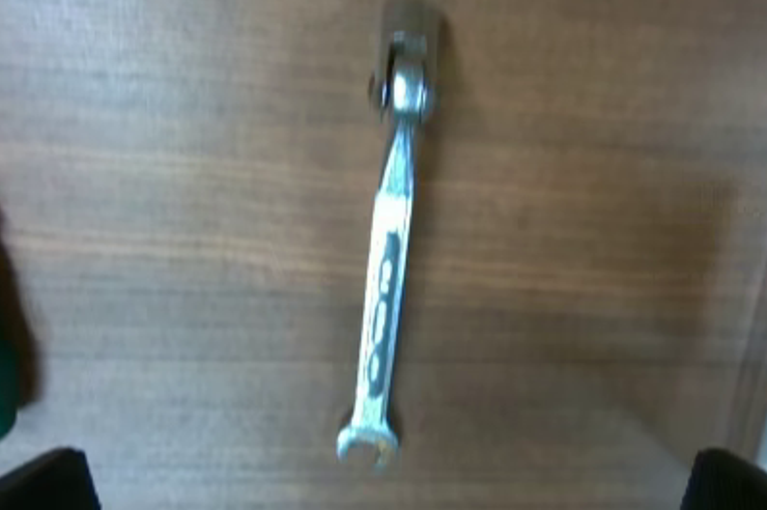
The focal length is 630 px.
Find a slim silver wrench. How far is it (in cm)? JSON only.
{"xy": [400, 89], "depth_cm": 15.0}
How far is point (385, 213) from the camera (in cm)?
17.2
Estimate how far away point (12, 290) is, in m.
0.190
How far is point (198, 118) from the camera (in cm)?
17.8
